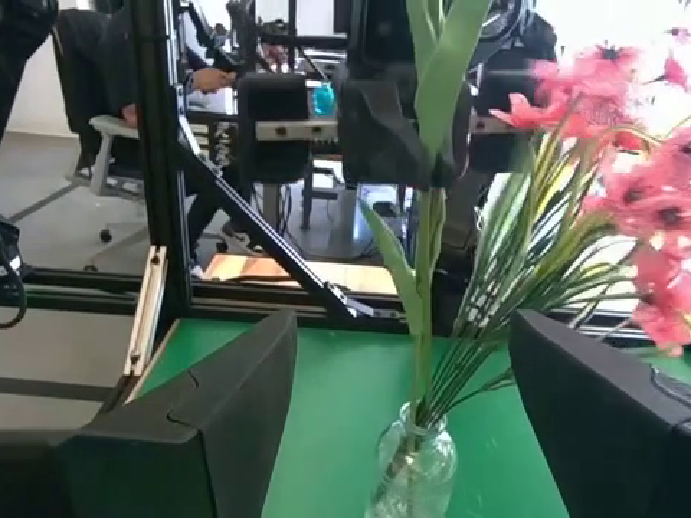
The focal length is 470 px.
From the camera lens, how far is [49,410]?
1.504 metres

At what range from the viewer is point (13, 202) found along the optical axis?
291.6 cm

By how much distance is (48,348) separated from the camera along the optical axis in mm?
1773

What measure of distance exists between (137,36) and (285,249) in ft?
0.898

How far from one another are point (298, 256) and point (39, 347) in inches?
63.53

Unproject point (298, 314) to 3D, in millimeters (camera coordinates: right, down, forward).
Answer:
(-61, 73, 628)

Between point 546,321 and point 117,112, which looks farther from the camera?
point 117,112

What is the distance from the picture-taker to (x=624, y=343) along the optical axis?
63.8 centimetres

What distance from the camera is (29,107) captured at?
3769mm

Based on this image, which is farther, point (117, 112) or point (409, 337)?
point (117, 112)

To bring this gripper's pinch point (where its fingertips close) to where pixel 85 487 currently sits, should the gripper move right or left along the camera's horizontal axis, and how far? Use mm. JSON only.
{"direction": "left", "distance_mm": 36}

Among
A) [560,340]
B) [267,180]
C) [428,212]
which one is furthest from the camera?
[267,180]

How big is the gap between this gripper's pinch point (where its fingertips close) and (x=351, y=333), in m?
0.529

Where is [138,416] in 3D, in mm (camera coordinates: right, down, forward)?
(-26, 20, 62)

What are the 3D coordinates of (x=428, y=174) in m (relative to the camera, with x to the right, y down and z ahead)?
(0.037, -0.038, 0.209)

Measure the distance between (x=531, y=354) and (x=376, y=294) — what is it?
59.4 cm

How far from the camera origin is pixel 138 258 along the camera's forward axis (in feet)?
7.941

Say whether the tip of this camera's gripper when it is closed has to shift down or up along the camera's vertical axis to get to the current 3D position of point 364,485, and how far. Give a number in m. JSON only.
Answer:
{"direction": "down", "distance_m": 0.188}

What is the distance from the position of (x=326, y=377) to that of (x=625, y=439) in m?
0.499

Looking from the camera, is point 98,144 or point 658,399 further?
point 98,144

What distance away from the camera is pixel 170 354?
567 millimetres

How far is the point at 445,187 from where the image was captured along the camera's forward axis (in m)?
0.204

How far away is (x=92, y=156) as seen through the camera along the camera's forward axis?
217.9 centimetres

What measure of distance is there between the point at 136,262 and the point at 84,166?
50.5 cm

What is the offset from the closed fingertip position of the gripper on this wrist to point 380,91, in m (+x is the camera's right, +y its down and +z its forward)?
(0.002, -0.105, 0.133)

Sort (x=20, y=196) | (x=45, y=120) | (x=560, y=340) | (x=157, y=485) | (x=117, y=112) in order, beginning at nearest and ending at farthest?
(x=157, y=485)
(x=560, y=340)
(x=117, y=112)
(x=20, y=196)
(x=45, y=120)

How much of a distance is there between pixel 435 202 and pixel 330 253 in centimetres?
224.8
